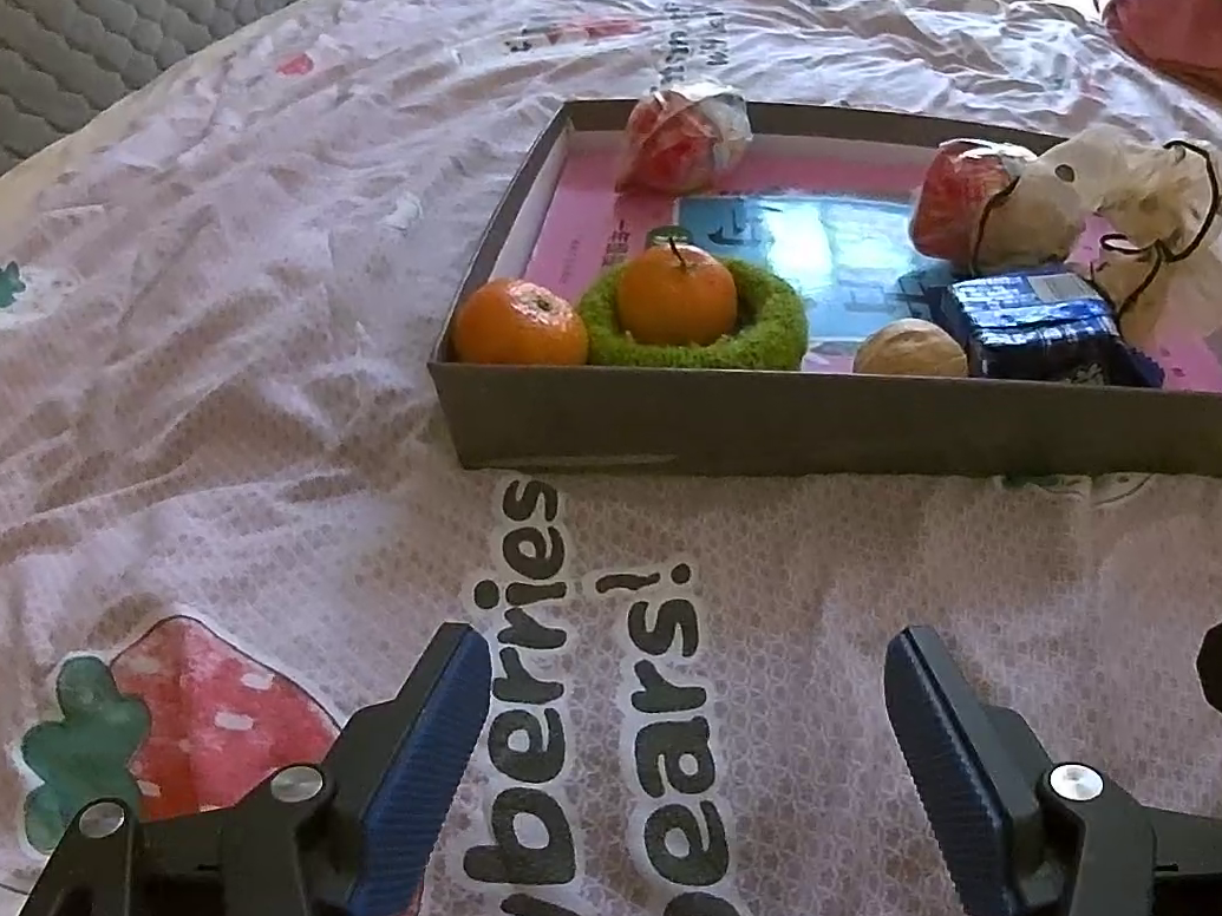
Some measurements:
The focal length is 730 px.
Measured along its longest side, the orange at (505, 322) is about 0.038 m.
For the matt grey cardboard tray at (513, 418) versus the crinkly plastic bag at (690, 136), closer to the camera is the matt grey cardboard tray.
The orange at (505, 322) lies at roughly 0.197 m from the camera.
